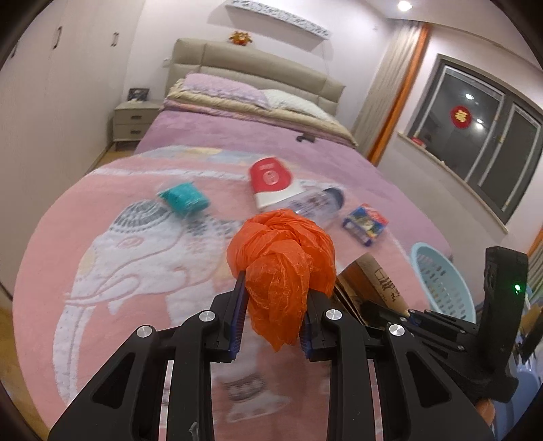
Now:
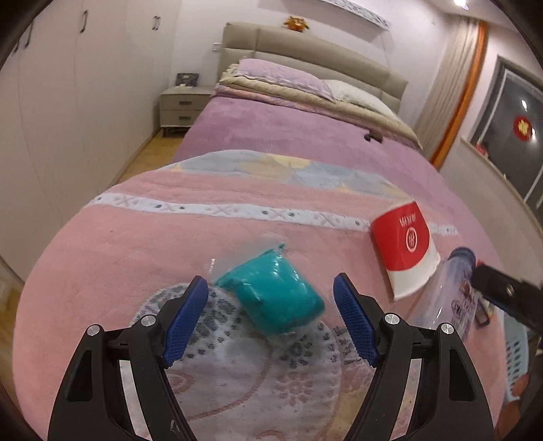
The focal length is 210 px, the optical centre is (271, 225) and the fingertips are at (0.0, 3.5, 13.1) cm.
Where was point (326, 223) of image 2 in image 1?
[222, 176]
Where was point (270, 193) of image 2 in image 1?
[191, 165]
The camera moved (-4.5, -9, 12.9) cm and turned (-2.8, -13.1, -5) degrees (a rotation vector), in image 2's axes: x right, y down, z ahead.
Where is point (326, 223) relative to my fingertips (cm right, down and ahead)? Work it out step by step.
Same point in image 1: (222, 176)
Lens distortion: small
Without the rotation = (222, 176) rotated by (2.8, 13.1, 5) degrees = (275, 164)
Shift in y = 164 − 223 = -59 px
Pixels from centre = 164 − 225 = -61 px
Depth = (focal length × move down − pixels from centre × move ahead) / shift = (210 × (-9) − (-61) × 12.9) / (-59) = (-1890 − (-786.9)) / (-59) = -1103.1 / (-59) = 18.7 cm
Right of the camera = (x − centre x) × depth / focal length = (326 − 271) × 18.7 / 210 = 4.9 cm
Down from the camera = (y − centre y) × depth / focal length = (223 − 225) × 18.7 / 210 = -0.2 cm
From the fingertips = (right, down, depth) − fingertips = (4.9, -0.2, 18.7) − (0.0, 3.5, 13.1) = (4.9, -3.7, 5.6) cm
Would closing now pinch that exact spot? no
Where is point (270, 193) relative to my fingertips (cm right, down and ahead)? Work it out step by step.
Same point in image 1: (191, 165)
Lens distortion: too large to triangulate
Estimated depth ≈ 19.7 cm
Right of the camera = (x − centre x) × depth / focal length = (270 − 271) × 19.7 / 210 = -0.1 cm
Down from the camera = (y − centre y) × depth / focal length = (193 − 225) × 19.7 / 210 = -3.0 cm
From the fingertips = (right, down, depth) − fingertips = (-0.1, -3.0, 19.7) − (0.0, 3.5, 13.1) = (-0.1, -6.5, 6.6) cm
Would closing now pinch that exact spot? no
